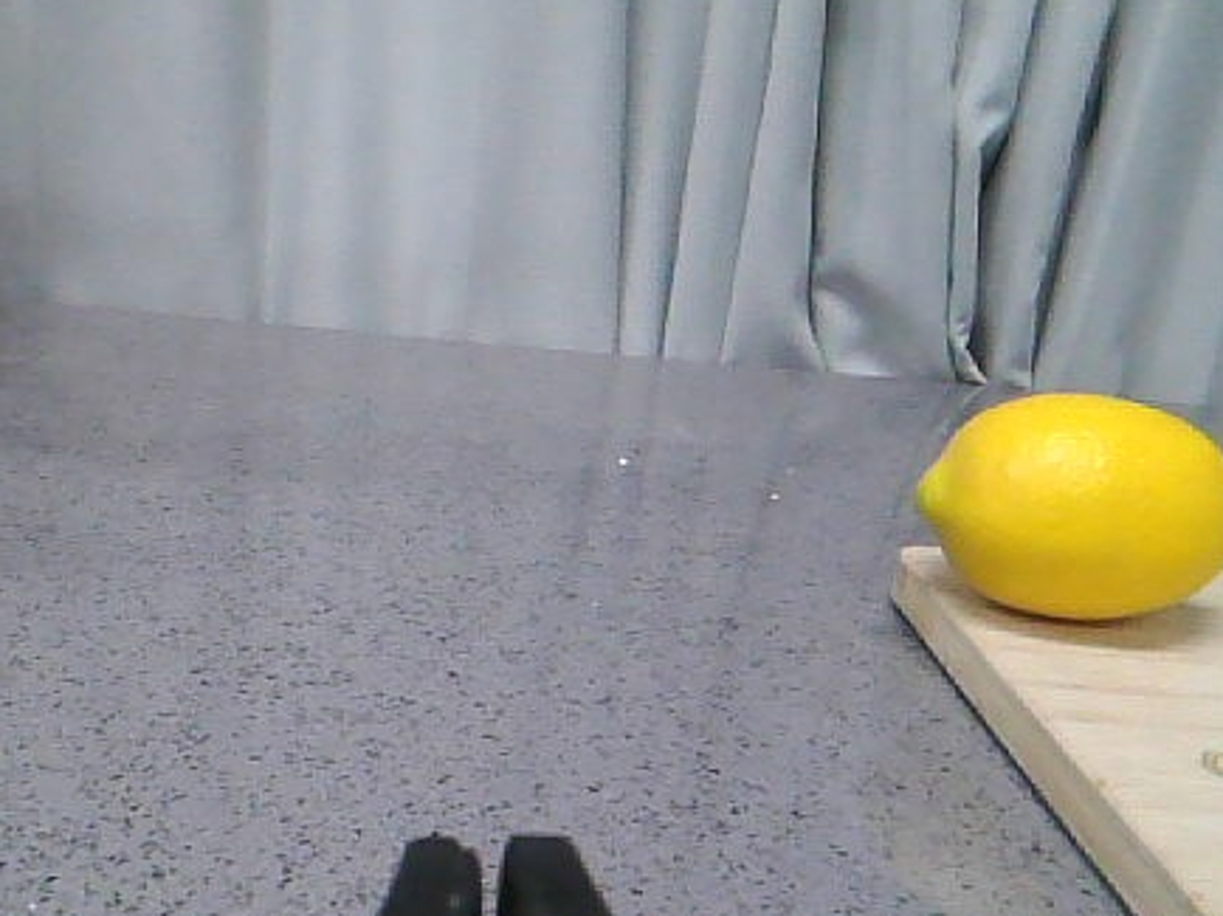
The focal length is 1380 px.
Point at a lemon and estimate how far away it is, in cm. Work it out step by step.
Position in the image: (1075, 505)
Edges: (1084, 395), (1084, 618)
Span in pixels = 618 - 395 = 223 px
Real span ≈ 6.2 cm
Depth = focal length · real span / span in pixels = 1380 · 6.2 / 223 = 38.4 cm
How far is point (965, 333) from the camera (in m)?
0.771
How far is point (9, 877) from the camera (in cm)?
27.8
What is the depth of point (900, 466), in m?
0.617
